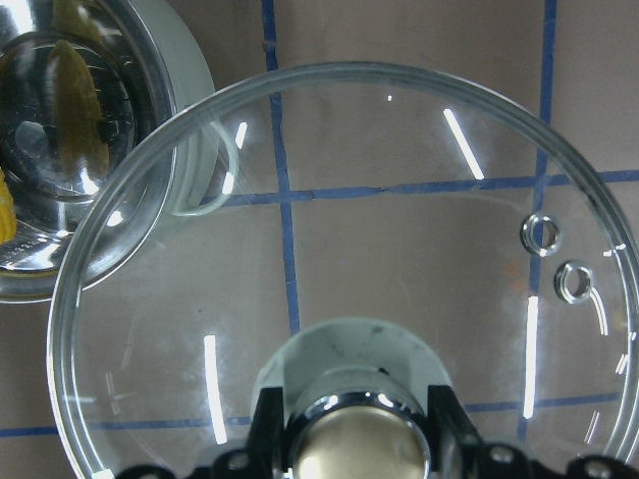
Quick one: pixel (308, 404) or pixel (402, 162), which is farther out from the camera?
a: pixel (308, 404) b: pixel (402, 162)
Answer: b
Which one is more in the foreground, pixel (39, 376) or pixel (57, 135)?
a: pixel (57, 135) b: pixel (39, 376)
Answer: a
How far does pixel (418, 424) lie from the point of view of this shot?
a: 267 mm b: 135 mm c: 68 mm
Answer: b
